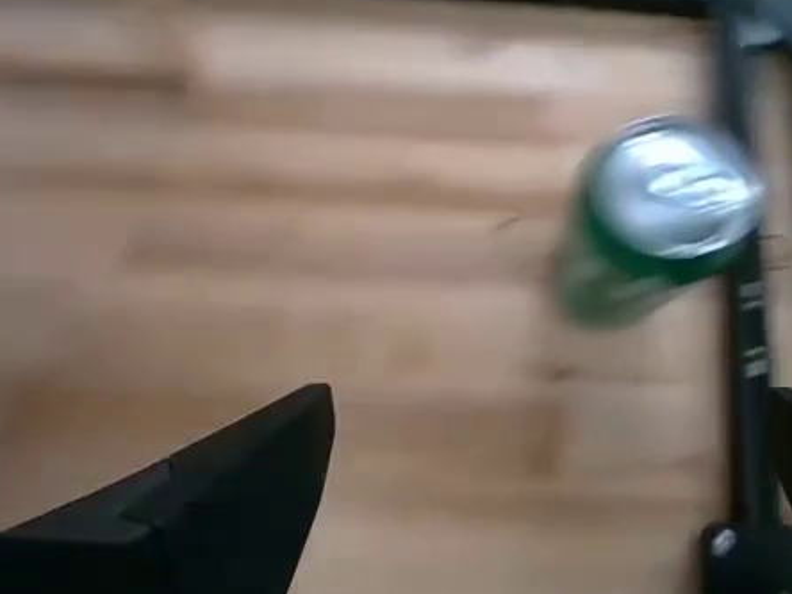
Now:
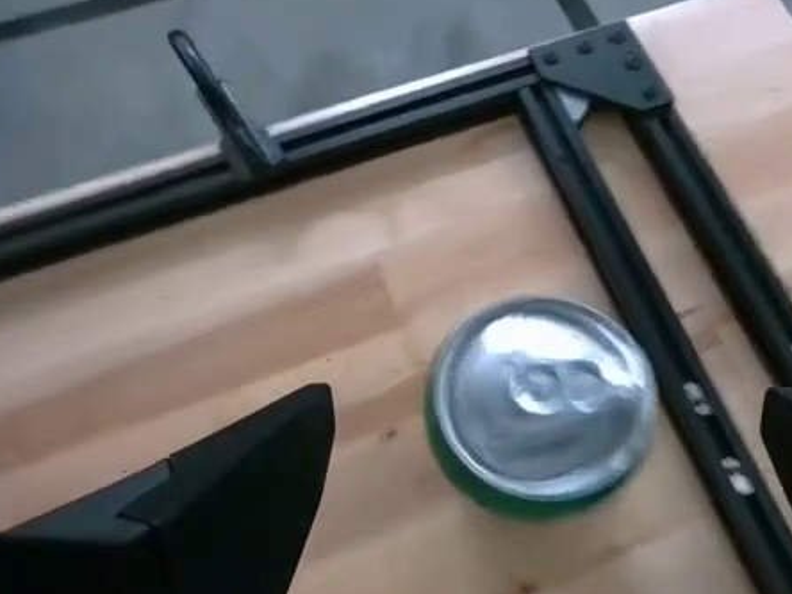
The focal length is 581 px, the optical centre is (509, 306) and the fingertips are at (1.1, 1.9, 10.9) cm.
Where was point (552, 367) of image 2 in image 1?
[685, 174]
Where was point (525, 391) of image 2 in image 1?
[657, 184]
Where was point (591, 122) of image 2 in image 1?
[770, 54]
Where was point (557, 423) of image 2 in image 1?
[674, 211]
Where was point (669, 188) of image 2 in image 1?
out of view
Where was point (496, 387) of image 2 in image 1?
[635, 177]
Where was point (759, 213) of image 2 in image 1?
out of view
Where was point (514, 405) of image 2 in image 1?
[647, 191]
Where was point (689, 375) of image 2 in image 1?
[752, 279]
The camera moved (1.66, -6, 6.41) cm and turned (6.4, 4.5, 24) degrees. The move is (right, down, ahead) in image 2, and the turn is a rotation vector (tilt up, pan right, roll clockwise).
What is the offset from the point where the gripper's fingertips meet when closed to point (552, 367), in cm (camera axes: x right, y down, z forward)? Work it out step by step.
In image 1: (685, 174)
Lens distortion: small
Without the rotation = (685, 174) rotated by (-6.4, -4.5, -24) degrees = (581, 193)
Parallax in y = 193 - 367 = -174 px
Pixels from centre = 193 - 306 = -113 px
Depth = (focal length * move down - pixels from centre * move ahead) / parallax = (581 * (-6) - (-113) * 6.41) / (-174) = (-3486 - (-724.33)) / (-174) = -2761.67 / (-174) = 15.9 cm
Right of the camera = (x - centre x) * depth / focal length = (552 - 509) * 15.9 / 581 = 1.2 cm
Down from the camera = (y - centre y) * depth / focal length = (367 - 306) * 15.9 / 581 = 1.7 cm
Offset = (right, down, depth) - fingertips = (1.2, 1.7, 15.9) - (1.1, 1.9, 10.9) = (0.1, -0.2, 5.0) cm
Between the fingers? no
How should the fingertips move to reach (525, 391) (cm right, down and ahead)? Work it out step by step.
In image 1: (657, 184)
Lens distortion: small
Without the rotation = (657, 184) rotated by (-6.4, -4.5, -24) degrees = (561, 211)
Parallax in y = 211 - 391 = -180 px
Pixels from centre = 211 - 306 = -95 px
Depth = (focal length * move down - pixels from centre * move ahead) / parallax = (581 * (-6) - (-95) * 6.41) / (-180) = (-3486 - (-608.95)) / (-180) = -2877.05 / (-180) = 16.0 cm
Right of the camera = (x - centre x) * depth / focal length = (525 - 509) * 16.0 / 581 = 0.4 cm
Down from the camera = (y - centre y) * depth / focal length = (391 - 306) * 16.0 / 581 = 2.3 cm
Offset = (right, down, depth) - fingertips = (0.4, 2.3, 16.0) - (1.1, 1.9, 10.9) = (-0.7, 0.4, 5.1) cm
Between the fingers? no
